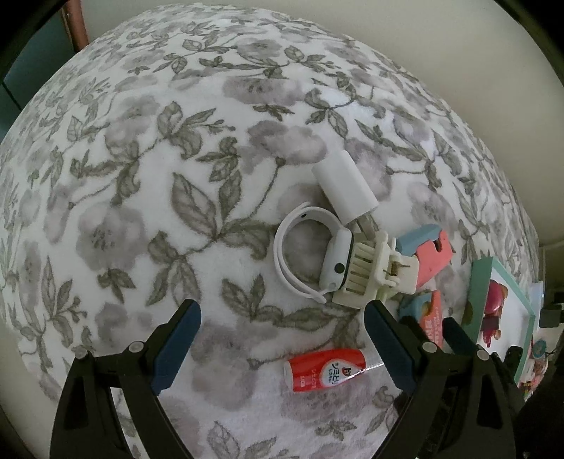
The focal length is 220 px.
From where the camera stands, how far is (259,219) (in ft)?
0.49

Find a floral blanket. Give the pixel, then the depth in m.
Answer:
[141, 177], 0.141 m

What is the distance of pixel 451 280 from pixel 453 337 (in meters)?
0.06

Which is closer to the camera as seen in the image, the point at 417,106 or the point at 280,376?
the point at 280,376

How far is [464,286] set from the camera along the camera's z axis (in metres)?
0.17

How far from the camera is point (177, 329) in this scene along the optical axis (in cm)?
8.2

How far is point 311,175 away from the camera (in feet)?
0.54

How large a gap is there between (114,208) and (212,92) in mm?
139

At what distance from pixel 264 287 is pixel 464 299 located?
214 mm

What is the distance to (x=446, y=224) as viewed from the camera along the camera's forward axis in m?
0.18

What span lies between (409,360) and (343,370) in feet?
0.22

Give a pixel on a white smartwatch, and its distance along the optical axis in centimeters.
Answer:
(310, 258), 15.0 centimeters

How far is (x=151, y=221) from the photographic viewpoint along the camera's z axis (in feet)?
0.45

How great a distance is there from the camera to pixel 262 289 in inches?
5.51

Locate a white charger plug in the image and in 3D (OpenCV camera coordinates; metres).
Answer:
(345, 187), at (0.039, -0.033, 0.123)

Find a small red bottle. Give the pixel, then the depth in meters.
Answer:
(324, 369), 0.117 meters

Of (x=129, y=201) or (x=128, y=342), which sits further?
(x=129, y=201)

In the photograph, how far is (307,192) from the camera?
0.16m

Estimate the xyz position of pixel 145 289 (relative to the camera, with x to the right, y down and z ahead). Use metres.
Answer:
(-0.094, 0.032, 0.126)

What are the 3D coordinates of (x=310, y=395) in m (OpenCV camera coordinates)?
(0.021, 0.111, 0.129)

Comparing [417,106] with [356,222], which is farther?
[417,106]
